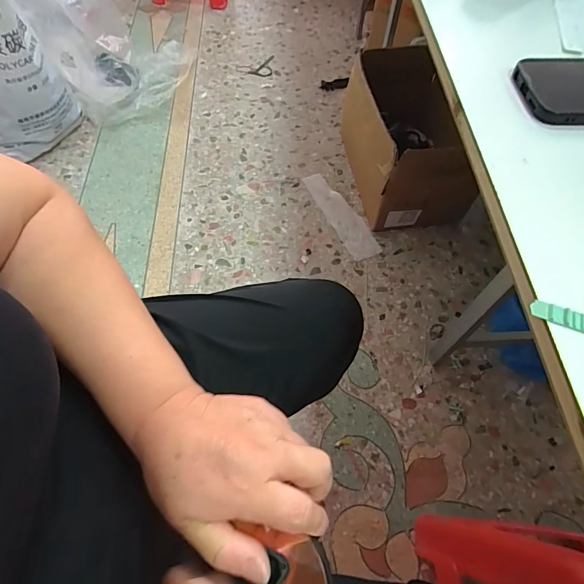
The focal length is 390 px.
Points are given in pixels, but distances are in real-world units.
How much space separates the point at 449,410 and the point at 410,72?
1052 millimetres

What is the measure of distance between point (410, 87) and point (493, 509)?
1.275 m

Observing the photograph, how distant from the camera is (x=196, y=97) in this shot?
1.504 metres

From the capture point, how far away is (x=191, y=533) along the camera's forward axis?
0.742ft

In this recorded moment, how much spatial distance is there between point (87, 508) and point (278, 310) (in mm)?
267

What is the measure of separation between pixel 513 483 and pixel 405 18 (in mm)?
1362

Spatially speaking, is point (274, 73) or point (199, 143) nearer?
point (199, 143)

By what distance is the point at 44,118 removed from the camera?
1.232 meters

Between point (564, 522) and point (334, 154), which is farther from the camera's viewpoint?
point (334, 154)

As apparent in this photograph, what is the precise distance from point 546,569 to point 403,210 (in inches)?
35.01

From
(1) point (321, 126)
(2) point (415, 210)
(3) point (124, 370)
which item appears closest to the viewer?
(3) point (124, 370)

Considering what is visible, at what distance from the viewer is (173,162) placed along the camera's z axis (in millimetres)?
1363

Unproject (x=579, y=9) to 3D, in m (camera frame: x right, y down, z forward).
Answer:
(0.308, -0.303, 0.417)

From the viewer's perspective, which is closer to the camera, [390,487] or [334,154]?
[390,487]

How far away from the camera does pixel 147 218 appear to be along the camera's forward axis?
1.236 m

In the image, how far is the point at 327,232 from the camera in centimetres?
120.9

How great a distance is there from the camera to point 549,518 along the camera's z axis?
0.836 metres

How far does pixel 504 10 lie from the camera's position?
1.424ft

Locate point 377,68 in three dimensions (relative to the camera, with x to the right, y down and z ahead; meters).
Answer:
(0.280, -0.732, 1.273)

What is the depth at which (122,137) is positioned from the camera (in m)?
1.427

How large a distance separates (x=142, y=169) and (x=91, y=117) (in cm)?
33.8

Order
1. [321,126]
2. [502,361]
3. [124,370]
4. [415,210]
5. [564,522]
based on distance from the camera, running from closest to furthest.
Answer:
[124,370], [564,522], [502,361], [415,210], [321,126]

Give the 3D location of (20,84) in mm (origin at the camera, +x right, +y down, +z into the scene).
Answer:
(-778, -594, 1113)
